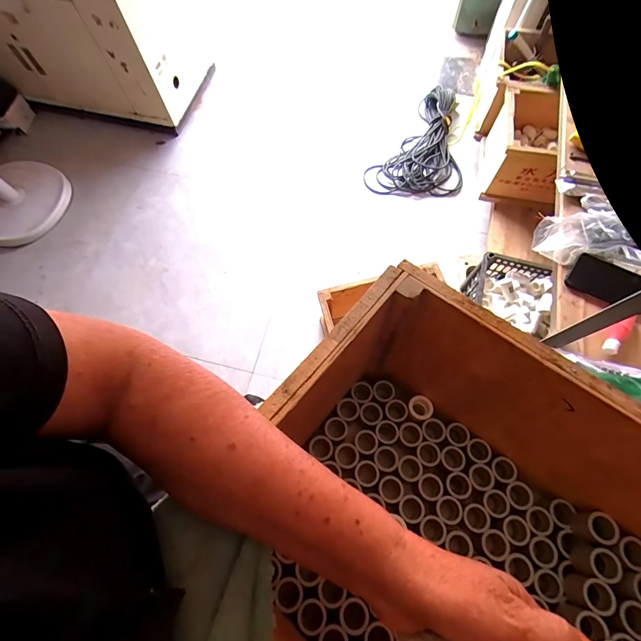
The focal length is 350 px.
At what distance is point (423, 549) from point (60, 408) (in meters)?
0.23

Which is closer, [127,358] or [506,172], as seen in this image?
[127,358]

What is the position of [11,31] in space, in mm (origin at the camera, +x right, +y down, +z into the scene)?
(-1623, -1523, 1852)

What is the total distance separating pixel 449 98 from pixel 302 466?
73.49 inches

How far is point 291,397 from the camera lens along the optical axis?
0.29 m

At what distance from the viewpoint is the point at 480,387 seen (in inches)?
15.78

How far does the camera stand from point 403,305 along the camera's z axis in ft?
1.16

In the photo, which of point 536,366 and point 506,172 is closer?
point 536,366

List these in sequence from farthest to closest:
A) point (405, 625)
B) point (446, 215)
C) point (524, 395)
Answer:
point (446, 215)
point (524, 395)
point (405, 625)

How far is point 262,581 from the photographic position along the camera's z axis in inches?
9.29

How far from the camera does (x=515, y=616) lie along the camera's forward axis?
18.9 cm

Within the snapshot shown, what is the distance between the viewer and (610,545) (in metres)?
0.39

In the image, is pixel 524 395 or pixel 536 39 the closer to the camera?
pixel 524 395

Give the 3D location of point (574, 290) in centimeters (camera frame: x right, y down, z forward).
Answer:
(56.8, -6.6, 78.8)

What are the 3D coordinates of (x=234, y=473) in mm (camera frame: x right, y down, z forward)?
(-51, 91, 210)

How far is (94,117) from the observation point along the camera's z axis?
199.3 centimetres

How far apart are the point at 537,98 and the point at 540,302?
0.81 m

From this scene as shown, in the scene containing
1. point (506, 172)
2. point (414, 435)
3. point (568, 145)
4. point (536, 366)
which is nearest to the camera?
point (536, 366)

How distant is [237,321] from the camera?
1523 millimetres

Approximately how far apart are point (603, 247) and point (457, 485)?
2.219 feet

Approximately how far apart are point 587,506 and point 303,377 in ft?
1.29

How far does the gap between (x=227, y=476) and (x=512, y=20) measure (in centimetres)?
197.2

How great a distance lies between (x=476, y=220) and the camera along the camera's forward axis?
4.988 feet
